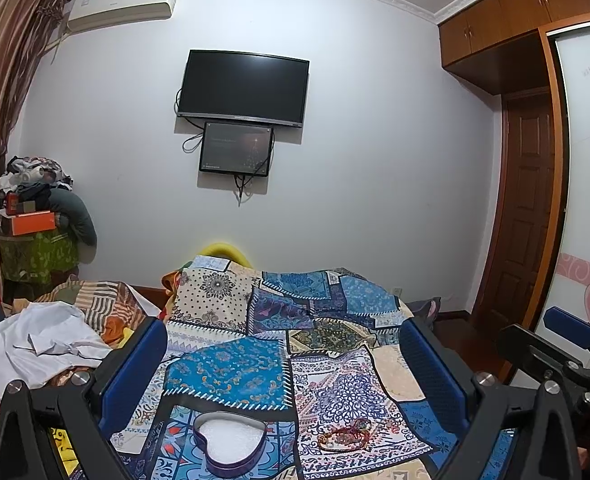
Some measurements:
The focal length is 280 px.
How much distance separates the camera from the quilt near (228,365)? Answer in metres.
=> 0.5
Distance of pixel (418,99) from camera < 3 m? Yes or no?
=> yes
Please identify which of pixel (292,393) and pixel (363,76) is nearest the camera.
=> pixel (292,393)
From the camera, how far is pixel (266,87)? Answer in metres.
=> 1.4
What's the distance from my viewpoint to pixel (205,22)? Answer in metres.
=> 1.3
Q: distance between the quilt near (228,365) and pixel (363,76)? Answer in metres.
=> 1.8
quick check: pixel (251,241) or pixel (408,449) closer to cam?
=> pixel (408,449)
